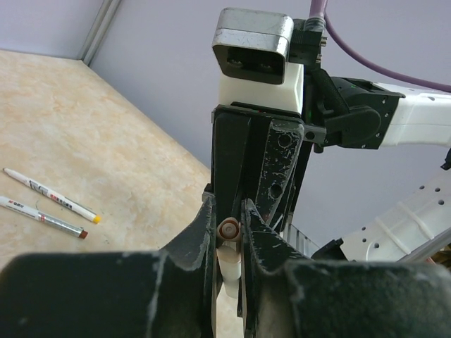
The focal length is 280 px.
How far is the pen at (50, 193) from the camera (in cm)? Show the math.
Actual span ≈ 13.0 cm
Opposite edges: (4, 168), (99, 220)
Span in the image = √((99 − 4)² + (220 − 168)²) = 108 px
Depth = focal length × actual span / span in the image = 280 × 13.0 / 108 = 33.7 cm
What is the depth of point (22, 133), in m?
0.407
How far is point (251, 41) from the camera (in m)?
0.145
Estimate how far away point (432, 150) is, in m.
0.634
